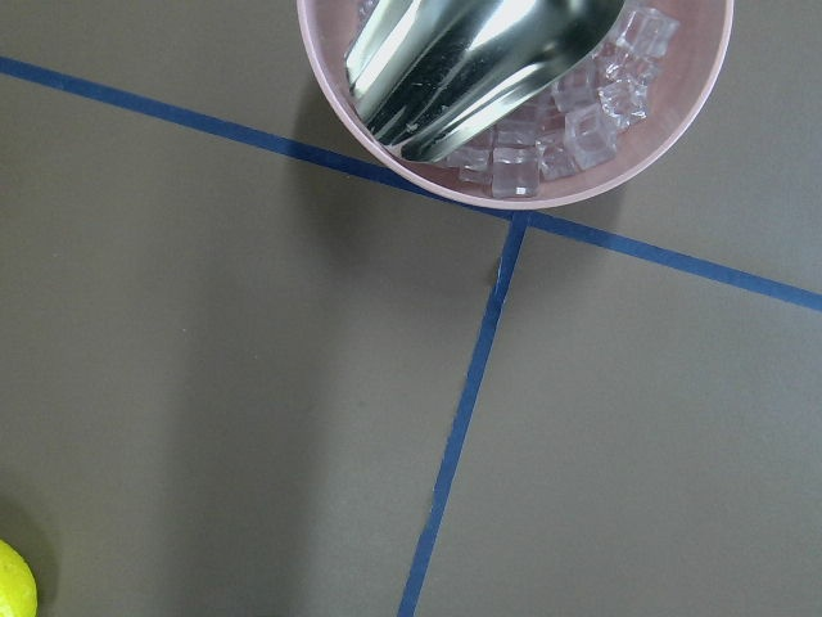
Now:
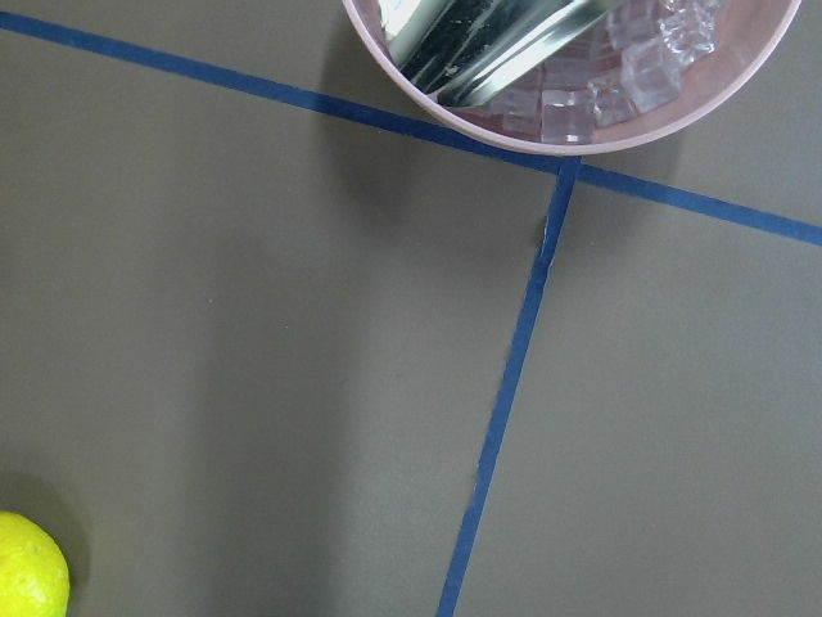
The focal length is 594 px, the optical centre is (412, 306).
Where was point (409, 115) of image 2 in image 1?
[375, 163]
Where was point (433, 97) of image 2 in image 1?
[397, 150]
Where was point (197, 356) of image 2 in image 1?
[170, 382]
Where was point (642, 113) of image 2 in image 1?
[584, 170]
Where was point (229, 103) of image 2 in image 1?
[208, 146]
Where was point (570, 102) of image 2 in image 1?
[519, 160]
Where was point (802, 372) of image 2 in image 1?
[732, 405]
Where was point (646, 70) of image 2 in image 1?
[587, 132]
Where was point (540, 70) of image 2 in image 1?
[492, 130]
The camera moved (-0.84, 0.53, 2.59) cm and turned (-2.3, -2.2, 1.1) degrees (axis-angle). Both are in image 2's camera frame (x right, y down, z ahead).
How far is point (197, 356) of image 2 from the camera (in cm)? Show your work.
Same point in image 1: (170, 382)
Lens distortion: small
With the camera's turn undone = (170, 382) rotated by (2.3, 2.2, -1.1) degrees = (198, 361)
Parallax in y = 361 − 356 = 5 px, too small to triangulate
Depth by eye ≈ 34.9 cm
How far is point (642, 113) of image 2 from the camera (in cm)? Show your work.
Same point in image 1: (584, 170)
Lens distortion: small
With the camera's turn undone = (584, 170) rotated by (2.3, 2.2, -1.1) degrees = (608, 139)
Parallax in x = 608 − 642 = -34 px
Pixels from centre = 608 − 412 = 196 px
Depth = (focal length × move right − pixels from centre × move ahead) / parallax = (594 × (-0.84) − 196 × 2.59) / (-34) = (-498.96 − 507.64) / (-34) = -1006.6 / (-34) = 29.6 cm
